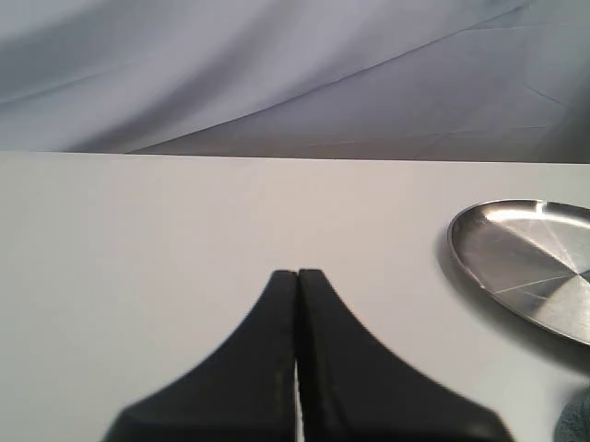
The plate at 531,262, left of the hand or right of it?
Right
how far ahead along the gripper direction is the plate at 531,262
About 31.2 centimetres
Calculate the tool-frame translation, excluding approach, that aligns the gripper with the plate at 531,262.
Right: 23.9 centimetres and down: 15.0 centimetres
